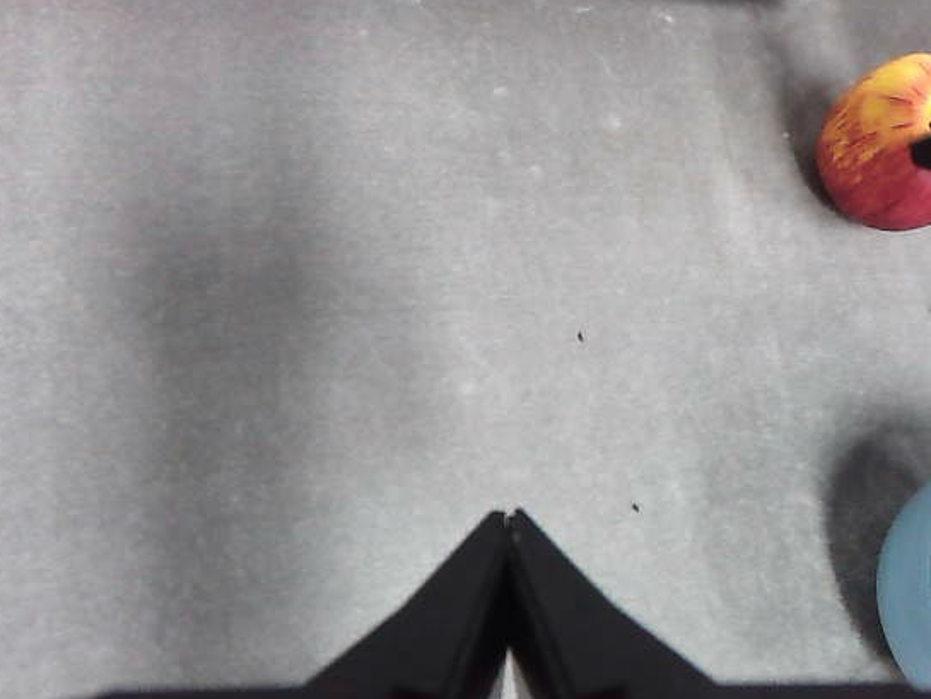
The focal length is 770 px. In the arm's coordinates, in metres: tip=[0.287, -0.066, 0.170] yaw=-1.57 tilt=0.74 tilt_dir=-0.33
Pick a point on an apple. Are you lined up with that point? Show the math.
Apple: at (921, 94)
Spot straight below the gripper: (375, 611)
Offset right in the picture ≈ 0.211 m
Offset up in the picture ≈ 0.212 m
Picture right, in the arm's axes = (cos(yaw), sin(yaw)) = (cos(-1.57), sin(-1.57)) = (0.001, -1.000)
Picture up, in the arm's axes = (-sin(yaw), cos(yaw)) = (1.000, 0.001)
Move = offset right * picture right + offset up * picture up = 0.211 * (0.001, -1.000) + 0.212 * (1.000, 0.001) = (0.212, -0.211) m
New position = tip + move = (0.287, -0.066) + (0.212, -0.211) = (0.499, -0.277) m
Length of the move = sqrt(0.212^2 + (-0.211)^2) = 0.299 m
Lined up (within 0.02 m)? 0.299 >= 0.02, so no
